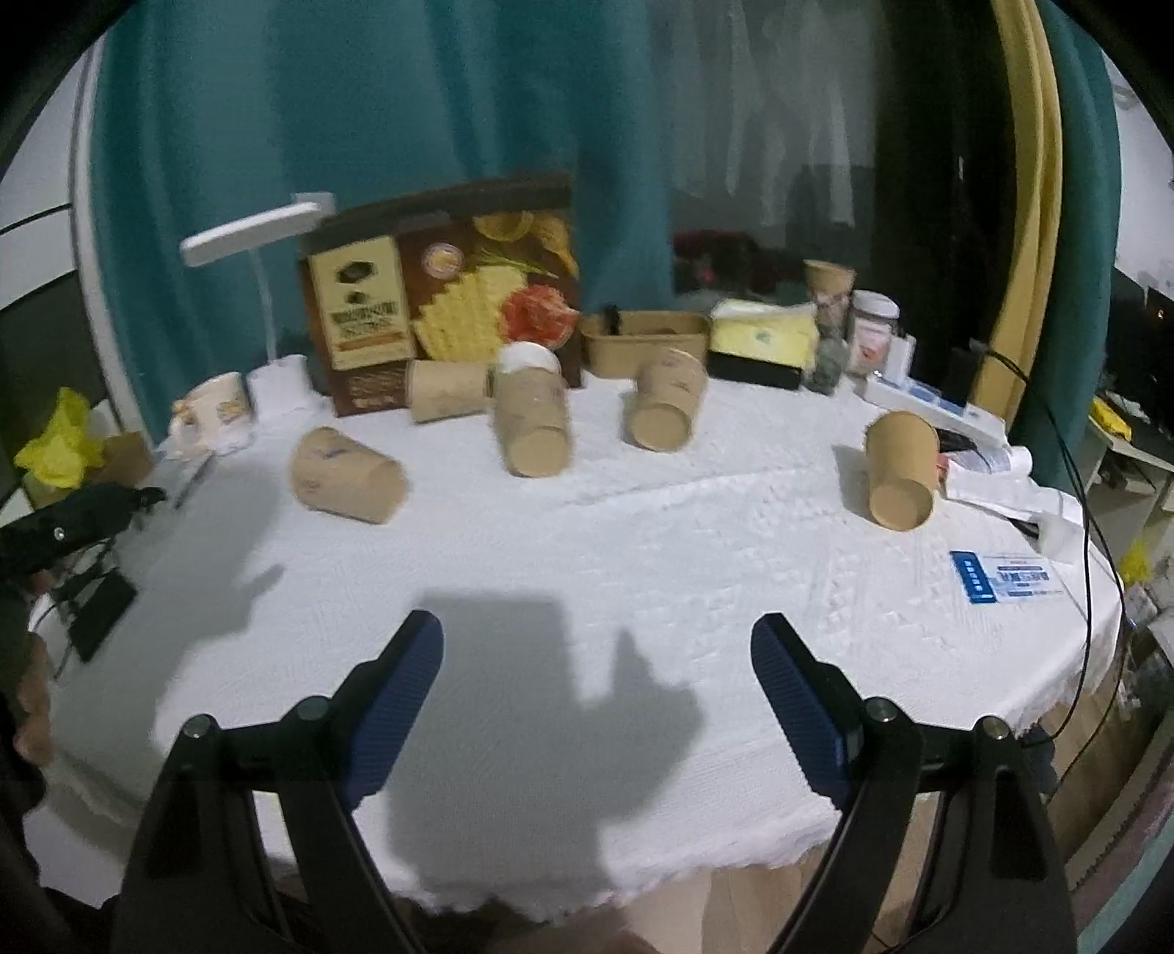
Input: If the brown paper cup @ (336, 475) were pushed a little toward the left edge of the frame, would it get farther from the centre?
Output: Yes
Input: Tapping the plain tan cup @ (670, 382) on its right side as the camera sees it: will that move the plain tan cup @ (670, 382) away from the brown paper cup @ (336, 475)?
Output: No
